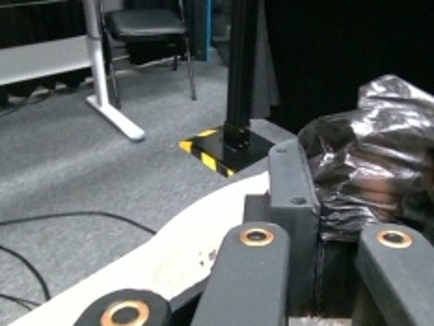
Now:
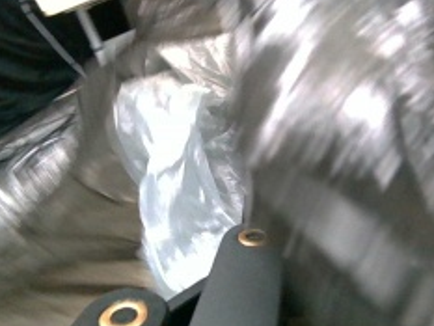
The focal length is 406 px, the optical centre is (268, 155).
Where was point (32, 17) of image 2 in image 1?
out of view
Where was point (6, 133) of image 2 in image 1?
out of view
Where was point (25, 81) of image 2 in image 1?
out of view
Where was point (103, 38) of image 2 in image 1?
out of view
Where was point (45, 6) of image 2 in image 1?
out of view
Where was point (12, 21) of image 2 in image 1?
out of view
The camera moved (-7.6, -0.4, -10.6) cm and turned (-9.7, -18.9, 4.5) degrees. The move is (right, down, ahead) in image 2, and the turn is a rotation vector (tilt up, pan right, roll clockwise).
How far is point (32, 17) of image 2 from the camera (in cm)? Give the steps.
Same point in image 1: out of view, so can't triangulate
Depth by eye ≈ 188.6 cm
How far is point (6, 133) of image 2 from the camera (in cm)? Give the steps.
Same point in image 1: out of view, so can't triangulate
Depth by eye ≈ 210.8 cm
